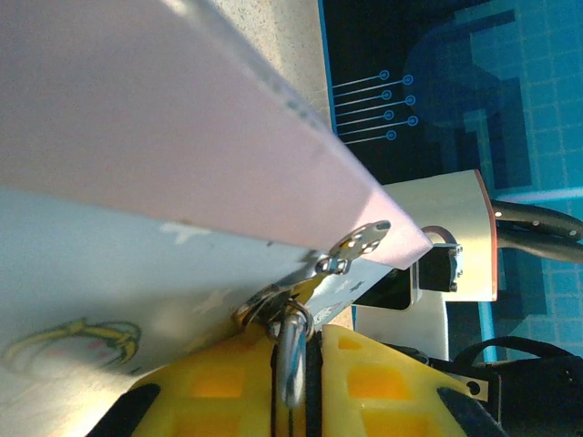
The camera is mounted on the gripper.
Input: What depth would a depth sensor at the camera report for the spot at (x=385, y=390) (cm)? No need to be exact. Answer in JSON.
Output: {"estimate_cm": 7}
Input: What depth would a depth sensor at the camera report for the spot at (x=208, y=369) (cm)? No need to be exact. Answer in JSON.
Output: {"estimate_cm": 7}
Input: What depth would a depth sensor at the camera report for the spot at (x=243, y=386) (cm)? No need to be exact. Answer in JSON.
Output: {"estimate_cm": 6}
